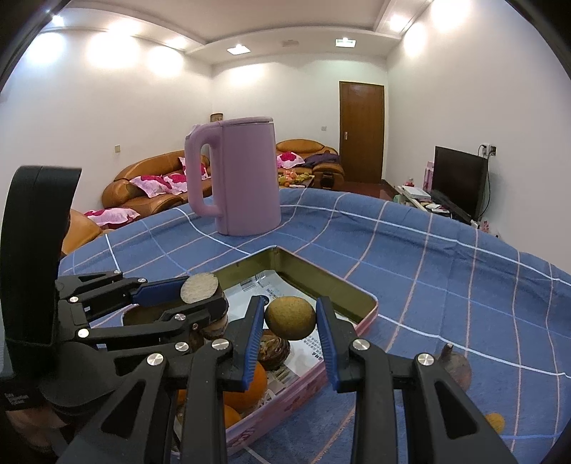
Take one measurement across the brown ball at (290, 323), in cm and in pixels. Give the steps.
Actual size: about 2.4 cm
Endpoints: (290, 296), (290, 340)
Size in the image = 340 - 296 = 44 px
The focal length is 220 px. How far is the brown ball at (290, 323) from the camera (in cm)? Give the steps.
Distance = focal length * actual size / size in the image = 220 * 2.4 / 44 = 12.0 cm
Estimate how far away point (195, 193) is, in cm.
32.8
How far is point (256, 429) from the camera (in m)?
0.101
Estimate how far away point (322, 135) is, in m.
3.757
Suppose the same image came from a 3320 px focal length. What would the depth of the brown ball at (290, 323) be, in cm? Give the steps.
Distance = focal length * actual size / size in the image = 3320 * 2.4 / 44 = 181.1 cm
